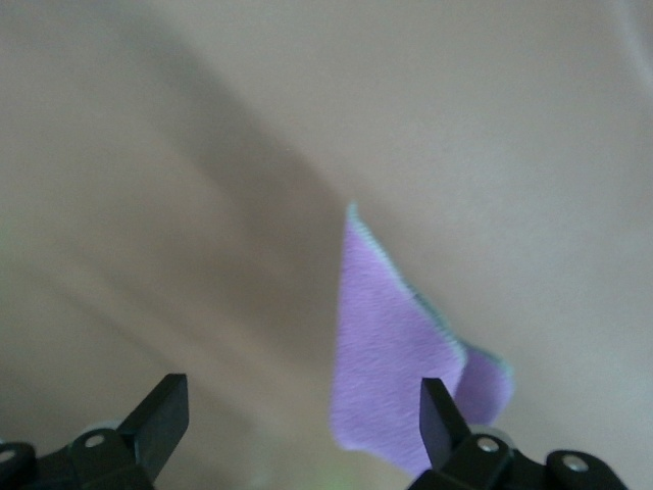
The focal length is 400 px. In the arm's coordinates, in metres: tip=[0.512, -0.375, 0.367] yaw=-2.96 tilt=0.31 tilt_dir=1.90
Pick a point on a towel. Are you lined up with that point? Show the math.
Towel: at (393, 357)
Where the gripper would land: (306, 185)
Gap right in the image: about 0.051 m
Gap up in the image: about -0.031 m
Image right, in the arm's axes = (cos(yaw), sin(yaw)) = (cos(-2.96), sin(-2.96)) = (-0.984, -0.181)
Image up, in the arm's axes = (-sin(yaw), cos(yaw)) = (0.181, -0.984)
Move = gap right * image right + gap up * image up = 0.051 * (-0.984, -0.181) + (-0.031) * (0.181, -0.984) = (-0.056, 0.021) m
Target = tip + move = (0.512, -0.375) + (-0.056, 0.021) = (0.456, -0.354) m
Length of the move = sqrt((-0.056)^2 + 0.021^2) = 0.060 m
Lined up (within 0.02 m)? 0.060 >= 0.02, so no
